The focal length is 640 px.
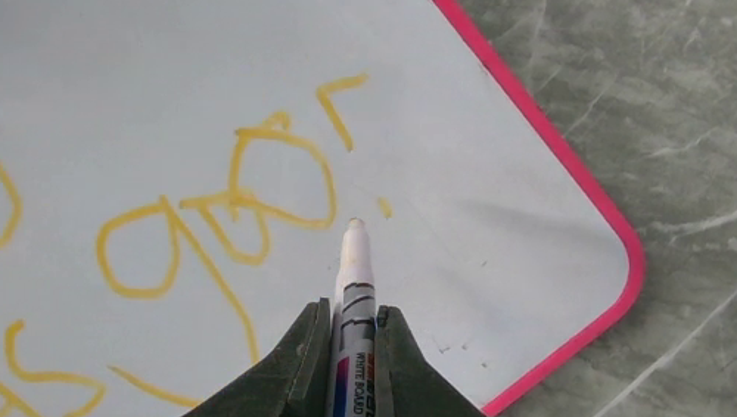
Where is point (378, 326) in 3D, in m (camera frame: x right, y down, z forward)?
(0.002, 0.024, 0.127)

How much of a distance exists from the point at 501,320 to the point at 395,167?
0.230 ft

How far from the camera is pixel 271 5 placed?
0.221 meters

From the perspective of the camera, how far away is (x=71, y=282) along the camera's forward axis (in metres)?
0.240

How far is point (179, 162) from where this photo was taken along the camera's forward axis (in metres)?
0.232

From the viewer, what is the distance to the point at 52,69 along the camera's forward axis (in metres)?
0.228

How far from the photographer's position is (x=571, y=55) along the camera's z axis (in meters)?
0.300

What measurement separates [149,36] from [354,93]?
7.3 centimetres

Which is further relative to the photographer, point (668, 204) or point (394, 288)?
point (668, 204)

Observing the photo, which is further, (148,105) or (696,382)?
(696,382)

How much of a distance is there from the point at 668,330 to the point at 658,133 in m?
0.086

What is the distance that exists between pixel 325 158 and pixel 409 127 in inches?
1.26

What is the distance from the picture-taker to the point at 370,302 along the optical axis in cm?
13.9

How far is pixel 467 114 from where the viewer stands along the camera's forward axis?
22.9cm

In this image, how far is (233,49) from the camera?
22.5 centimetres

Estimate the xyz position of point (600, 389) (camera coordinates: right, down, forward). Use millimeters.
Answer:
(98, 76, 263)

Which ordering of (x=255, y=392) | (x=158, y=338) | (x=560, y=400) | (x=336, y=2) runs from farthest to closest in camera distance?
1. (x=560, y=400)
2. (x=158, y=338)
3. (x=336, y=2)
4. (x=255, y=392)

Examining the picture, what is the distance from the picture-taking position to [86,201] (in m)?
0.235

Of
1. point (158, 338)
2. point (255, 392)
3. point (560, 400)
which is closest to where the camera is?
point (255, 392)

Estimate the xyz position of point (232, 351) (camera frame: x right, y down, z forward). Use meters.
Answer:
(-0.052, 0.055, 0.242)

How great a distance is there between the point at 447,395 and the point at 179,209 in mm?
168

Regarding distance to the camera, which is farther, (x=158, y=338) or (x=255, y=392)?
(x=158, y=338)

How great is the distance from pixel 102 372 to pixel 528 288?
0.543ft
